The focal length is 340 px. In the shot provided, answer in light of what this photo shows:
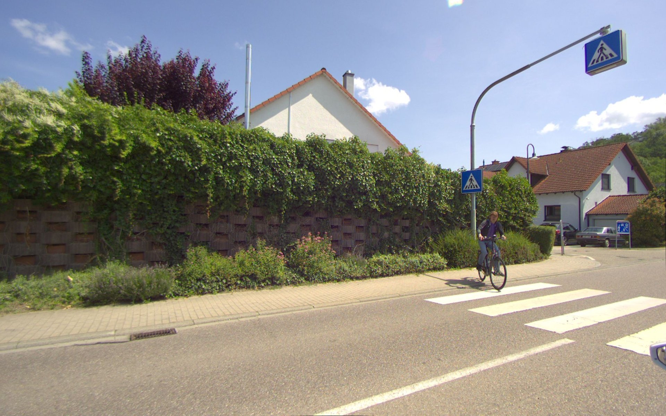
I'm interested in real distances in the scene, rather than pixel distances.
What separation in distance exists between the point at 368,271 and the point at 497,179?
7354 mm

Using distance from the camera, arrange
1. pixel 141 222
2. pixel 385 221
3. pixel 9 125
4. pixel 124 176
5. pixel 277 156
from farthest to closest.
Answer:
pixel 385 221, pixel 277 156, pixel 141 222, pixel 124 176, pixel 9 125

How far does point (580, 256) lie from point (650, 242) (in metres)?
12.5

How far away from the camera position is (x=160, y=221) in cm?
744

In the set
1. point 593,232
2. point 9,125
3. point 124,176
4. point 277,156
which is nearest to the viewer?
point 9,125

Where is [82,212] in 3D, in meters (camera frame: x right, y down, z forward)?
(-5.08, 0.04, 6.86)

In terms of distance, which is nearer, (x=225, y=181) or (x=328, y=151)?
(x=225, y=181)

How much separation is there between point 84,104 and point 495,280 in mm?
9296

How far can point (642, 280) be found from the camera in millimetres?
8192

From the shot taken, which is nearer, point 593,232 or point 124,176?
point 124,176

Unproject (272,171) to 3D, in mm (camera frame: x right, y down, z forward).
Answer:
(-1541, -924, 8378)

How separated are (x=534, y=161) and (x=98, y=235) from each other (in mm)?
35927

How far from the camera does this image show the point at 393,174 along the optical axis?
10193 mm

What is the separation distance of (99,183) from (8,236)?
1792 millimetres

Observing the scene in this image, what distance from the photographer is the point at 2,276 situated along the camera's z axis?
6.20 metres

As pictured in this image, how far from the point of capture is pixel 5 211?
6.28 metres

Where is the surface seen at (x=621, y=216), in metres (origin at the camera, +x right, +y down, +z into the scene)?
(18.28, 0.34, 21.80)

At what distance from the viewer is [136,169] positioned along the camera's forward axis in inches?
272

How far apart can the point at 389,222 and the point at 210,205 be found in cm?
549

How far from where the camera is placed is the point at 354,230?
1017 centimetres

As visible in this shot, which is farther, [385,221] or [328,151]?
[385,221]

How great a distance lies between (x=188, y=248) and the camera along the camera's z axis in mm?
7007

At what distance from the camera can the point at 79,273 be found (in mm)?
6322
